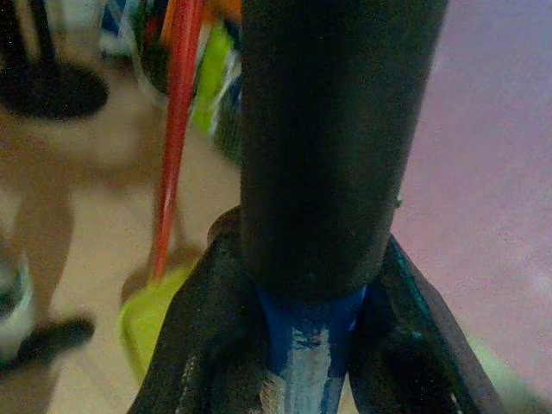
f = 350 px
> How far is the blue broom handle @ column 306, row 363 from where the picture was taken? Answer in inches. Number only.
2.6
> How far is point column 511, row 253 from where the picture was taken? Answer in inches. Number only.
15.2
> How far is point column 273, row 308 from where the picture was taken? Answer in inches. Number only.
2.4
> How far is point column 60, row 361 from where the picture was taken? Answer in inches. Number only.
26.6
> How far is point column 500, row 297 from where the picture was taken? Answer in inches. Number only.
16.4
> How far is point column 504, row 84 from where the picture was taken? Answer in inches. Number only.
13.0
